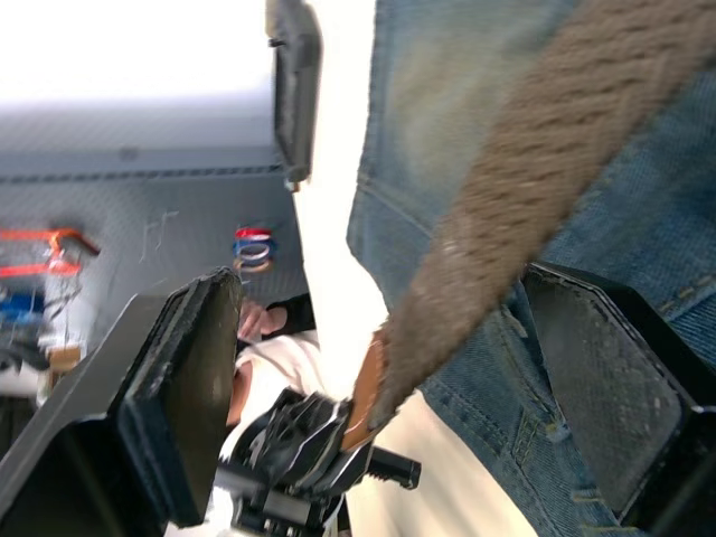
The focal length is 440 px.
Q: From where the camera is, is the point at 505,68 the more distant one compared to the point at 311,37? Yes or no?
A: no
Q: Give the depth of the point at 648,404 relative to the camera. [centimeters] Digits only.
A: 6.2
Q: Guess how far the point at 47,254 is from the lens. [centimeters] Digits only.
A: 95.4
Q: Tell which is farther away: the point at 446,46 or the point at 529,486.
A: point at 446,46
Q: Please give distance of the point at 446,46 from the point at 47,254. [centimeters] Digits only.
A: 104.1
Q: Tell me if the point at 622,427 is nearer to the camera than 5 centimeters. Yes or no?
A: no
